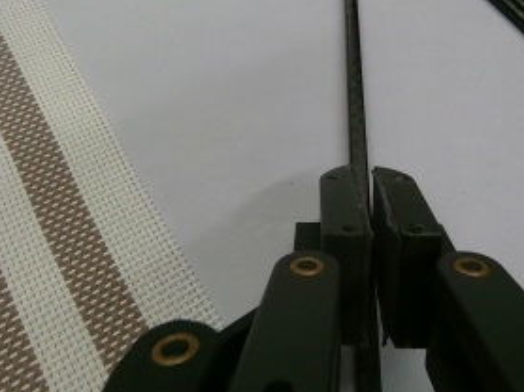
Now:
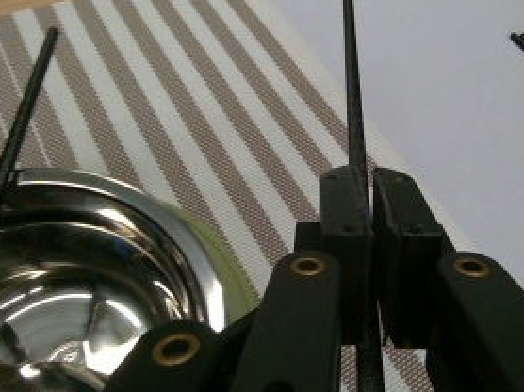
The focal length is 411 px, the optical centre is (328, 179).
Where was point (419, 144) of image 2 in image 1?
[169, 103]
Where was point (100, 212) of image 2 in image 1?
out of view
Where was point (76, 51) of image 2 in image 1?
out of view
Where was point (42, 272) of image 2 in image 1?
out of view
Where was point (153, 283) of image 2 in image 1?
out of view
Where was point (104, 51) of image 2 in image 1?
out of view
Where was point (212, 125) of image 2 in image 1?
out of view
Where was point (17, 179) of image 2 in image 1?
out of view
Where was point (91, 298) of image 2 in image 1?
out of view
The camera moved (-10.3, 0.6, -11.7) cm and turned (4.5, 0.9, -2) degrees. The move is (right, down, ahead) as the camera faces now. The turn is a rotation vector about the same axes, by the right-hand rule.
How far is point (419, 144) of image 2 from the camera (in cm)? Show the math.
In image 1: (169, 103)
Lens distortion: small
Without the rotation = (169, 103) rotated by (-4.5, -0.9, 2) degrees = (166, 130)
Shift in x = 166 - 419 = -253 px
Pixels from centre = 166 - 328 = -162 px
Depth = (focal length × move right - pixels from centre × move ahead) / shift = (411 × (-10.3) - (-162) × (-11.7)) / (-253) = (-4233.3 - 1895.4) / (-253) = -6128.7 / (-253) = 24.2 cm
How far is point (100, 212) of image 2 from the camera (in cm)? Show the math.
In image 1: out of view, so can't triangulate
Depth ≈ 15.0 cm
